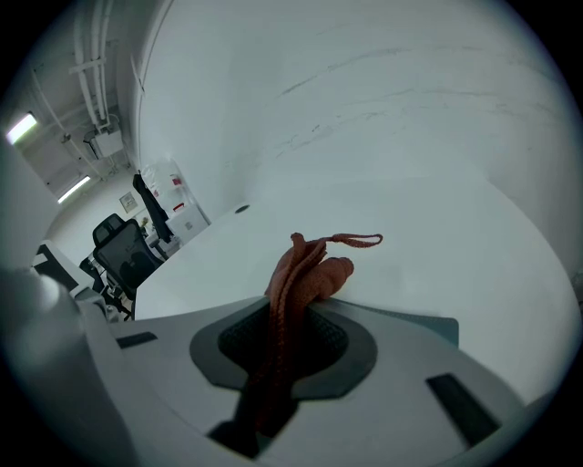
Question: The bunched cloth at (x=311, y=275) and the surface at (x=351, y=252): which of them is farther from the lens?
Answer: The surface at (x=351, y=252)

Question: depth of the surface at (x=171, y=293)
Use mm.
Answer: 232 mm

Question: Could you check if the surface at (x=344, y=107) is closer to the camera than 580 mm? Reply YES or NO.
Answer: YES

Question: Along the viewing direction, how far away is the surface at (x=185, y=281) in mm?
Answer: 253 mm

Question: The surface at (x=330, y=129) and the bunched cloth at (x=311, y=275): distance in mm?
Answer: 378 mm

